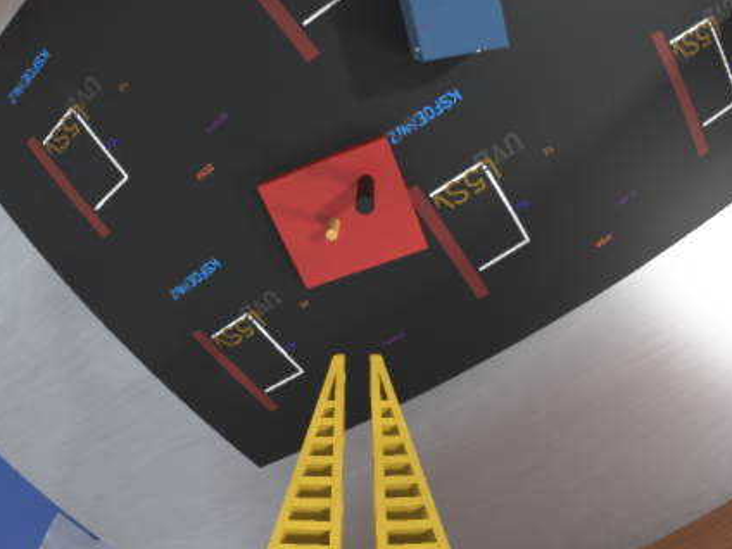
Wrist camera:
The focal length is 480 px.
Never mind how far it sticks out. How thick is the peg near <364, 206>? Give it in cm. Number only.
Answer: 0.9
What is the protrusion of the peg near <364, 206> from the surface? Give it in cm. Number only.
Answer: 3.7
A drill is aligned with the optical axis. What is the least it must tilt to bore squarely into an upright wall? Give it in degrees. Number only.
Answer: 62
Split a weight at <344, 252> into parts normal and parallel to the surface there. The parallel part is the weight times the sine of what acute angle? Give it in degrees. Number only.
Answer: 0
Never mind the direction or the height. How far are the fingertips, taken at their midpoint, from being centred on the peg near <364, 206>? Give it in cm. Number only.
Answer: 1.8
